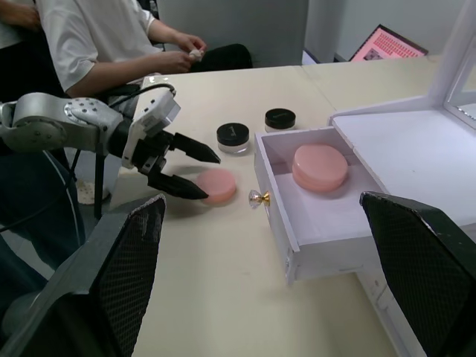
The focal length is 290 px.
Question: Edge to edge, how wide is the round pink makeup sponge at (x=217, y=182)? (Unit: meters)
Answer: Approximately 0.044 meters.

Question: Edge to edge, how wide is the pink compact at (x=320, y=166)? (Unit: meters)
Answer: Approximately 0.053 meters.

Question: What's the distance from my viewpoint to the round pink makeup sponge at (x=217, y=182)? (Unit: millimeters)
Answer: The camera is 390 millimeters from the round pink makeup sponge at (x=217, y=182).

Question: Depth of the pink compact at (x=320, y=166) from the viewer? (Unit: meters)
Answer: Looks like 0.284 meters.

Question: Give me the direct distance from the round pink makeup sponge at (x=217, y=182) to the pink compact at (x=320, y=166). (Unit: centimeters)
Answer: I get 15.2 centimeters.

